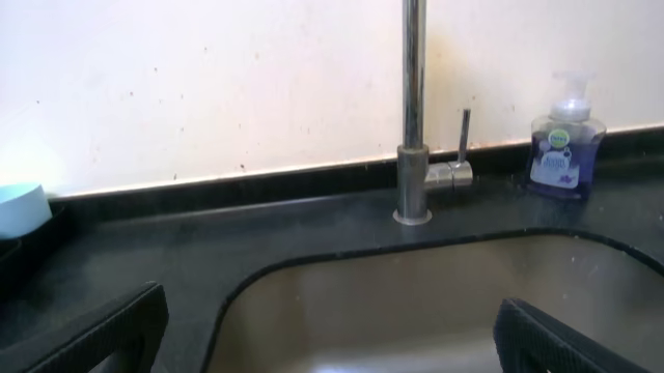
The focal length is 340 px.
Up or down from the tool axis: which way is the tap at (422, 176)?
down
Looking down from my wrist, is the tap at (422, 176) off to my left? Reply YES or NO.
NO
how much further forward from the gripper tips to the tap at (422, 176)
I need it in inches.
11.9
